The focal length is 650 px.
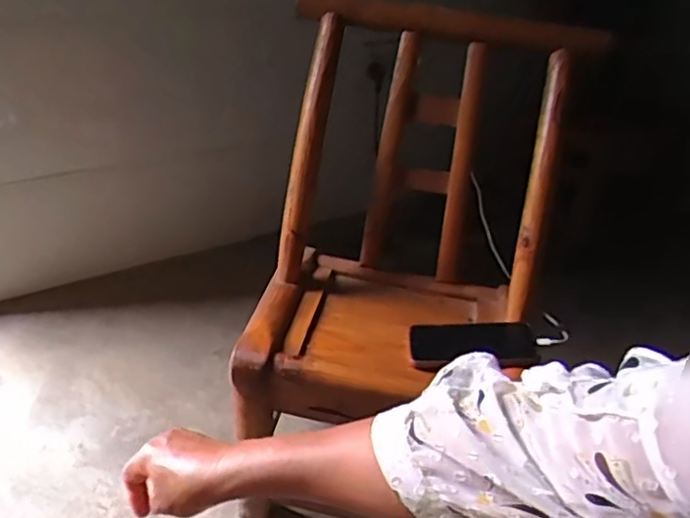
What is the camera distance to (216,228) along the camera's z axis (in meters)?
1.64

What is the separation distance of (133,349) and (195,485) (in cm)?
81.9

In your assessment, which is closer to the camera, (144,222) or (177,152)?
(177,152)

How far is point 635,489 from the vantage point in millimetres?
327

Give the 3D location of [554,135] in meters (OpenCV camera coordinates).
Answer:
(0.282, -0.166, 0.870)

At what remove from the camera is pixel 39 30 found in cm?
125.8

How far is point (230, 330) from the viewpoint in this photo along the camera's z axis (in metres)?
1.35

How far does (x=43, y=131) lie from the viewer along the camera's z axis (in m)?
1.40

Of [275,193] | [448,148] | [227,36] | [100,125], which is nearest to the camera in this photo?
[448,148]

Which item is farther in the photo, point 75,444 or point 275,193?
point 275,193

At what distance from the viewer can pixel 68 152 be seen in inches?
56.25

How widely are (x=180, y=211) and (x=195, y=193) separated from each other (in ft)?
0.27

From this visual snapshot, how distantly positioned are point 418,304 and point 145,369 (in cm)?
57.3

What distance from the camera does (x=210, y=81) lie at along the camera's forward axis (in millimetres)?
1233

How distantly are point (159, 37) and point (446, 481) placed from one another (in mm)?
1003

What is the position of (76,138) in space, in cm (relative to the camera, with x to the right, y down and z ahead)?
(-58.3, -26.2, 140.3)

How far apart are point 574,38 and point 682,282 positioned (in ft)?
3.10

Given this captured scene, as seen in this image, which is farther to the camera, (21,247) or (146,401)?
(21,247)

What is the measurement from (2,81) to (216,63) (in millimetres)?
496

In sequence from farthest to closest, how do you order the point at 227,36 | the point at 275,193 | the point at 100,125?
the point at 275,193
the point at 100,125
the point at 227,36

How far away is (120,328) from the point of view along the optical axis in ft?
4.32

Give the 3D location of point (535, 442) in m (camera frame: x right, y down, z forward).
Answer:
(0.115, 0.111, 0.389)

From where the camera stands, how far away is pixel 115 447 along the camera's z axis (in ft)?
3.42
